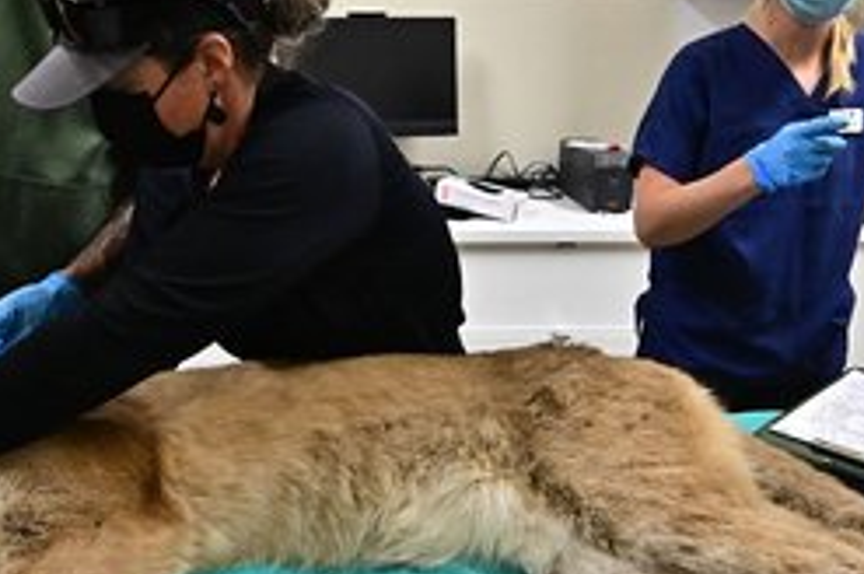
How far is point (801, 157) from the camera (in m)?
1.799
